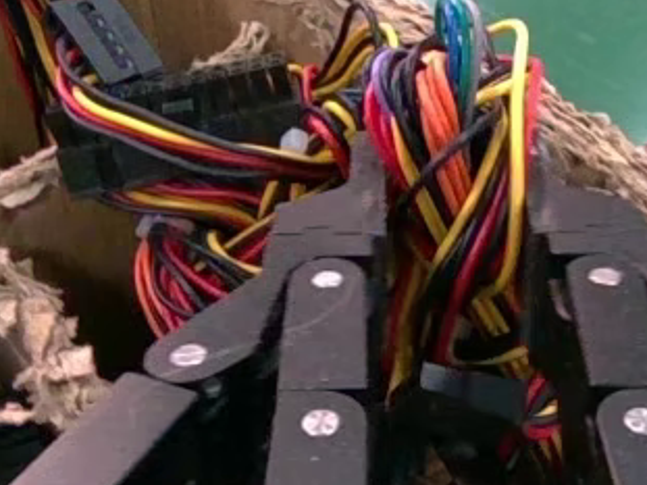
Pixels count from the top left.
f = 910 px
Input: What distance separates point column 311, row 171 from point column 28, row 373 in centimetres? Just the number.
Output: 6.3
Input: What distance separates point column 402, row 15 from point column 412, row 192 in centimetres? Just the number.
Output: 5.9
Input: What distance separates point column 629, row 177 from point column 94, row 461 in centimetres? Just the number.
Output: 11.5
Input: checking depth order, point column 225, row 21 or point column 412, row 192 nearer the camera?
Output: point column 412, row 192
